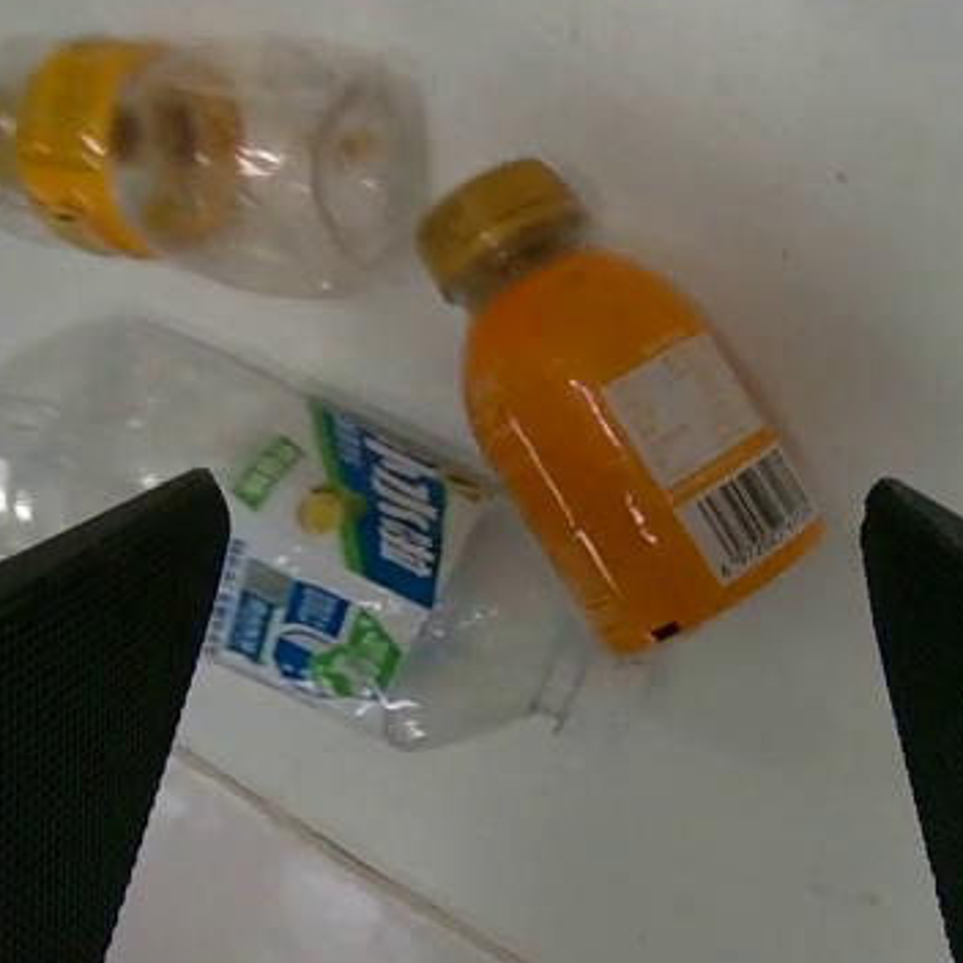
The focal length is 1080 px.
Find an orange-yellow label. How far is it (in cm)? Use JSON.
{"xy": [67, 138], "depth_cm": 25.0}
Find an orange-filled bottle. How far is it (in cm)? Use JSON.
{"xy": [630, 447], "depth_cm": 23.5}
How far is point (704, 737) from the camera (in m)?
0.33
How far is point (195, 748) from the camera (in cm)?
38.5
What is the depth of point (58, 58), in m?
0.26
